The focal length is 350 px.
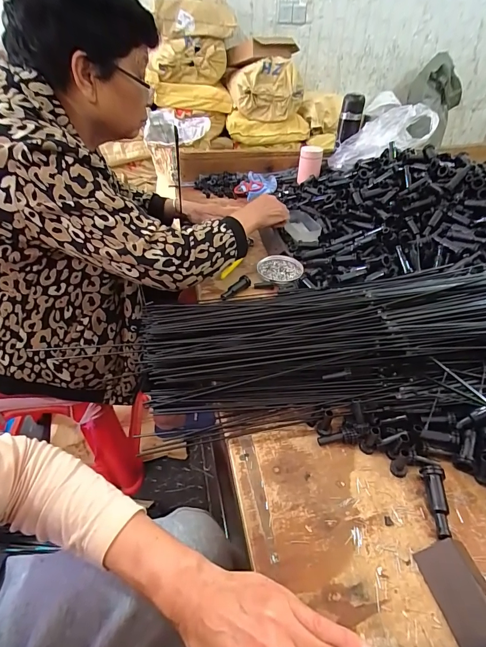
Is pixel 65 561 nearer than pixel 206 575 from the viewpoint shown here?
No

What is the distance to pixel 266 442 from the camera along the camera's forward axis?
0.42 metres

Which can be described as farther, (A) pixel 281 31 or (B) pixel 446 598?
(A) pixel 281 31

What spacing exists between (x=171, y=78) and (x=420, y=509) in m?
2.02

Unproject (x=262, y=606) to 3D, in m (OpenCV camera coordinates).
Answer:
(0.015, 0.224, 0.277)

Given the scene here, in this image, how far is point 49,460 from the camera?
0.38 m

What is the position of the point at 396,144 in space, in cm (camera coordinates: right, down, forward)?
(38.4, -44.8, 88.0)

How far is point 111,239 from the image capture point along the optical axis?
0.54 m

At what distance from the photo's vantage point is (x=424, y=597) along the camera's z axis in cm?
31.0

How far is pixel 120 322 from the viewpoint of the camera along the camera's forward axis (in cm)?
73.9

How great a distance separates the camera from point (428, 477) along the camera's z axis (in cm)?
38.8

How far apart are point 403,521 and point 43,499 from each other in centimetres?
36.4

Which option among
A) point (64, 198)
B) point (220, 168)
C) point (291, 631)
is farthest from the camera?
point (220, 168)

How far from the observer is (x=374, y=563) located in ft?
1.08

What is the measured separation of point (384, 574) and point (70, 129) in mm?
722

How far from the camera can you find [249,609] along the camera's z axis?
27.9cm

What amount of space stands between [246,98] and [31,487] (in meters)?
1.99

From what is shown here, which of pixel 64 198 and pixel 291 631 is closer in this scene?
pixel 291 631

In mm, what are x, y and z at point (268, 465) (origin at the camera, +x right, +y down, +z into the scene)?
(30, 163, 403)

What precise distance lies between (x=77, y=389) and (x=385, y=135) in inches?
39.23

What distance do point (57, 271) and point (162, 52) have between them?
5.429ft

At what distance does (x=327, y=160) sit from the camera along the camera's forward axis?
106.4 cm

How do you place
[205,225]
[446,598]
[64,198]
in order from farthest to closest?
1. [205,225]
2. [64,198]
3. [446,598]
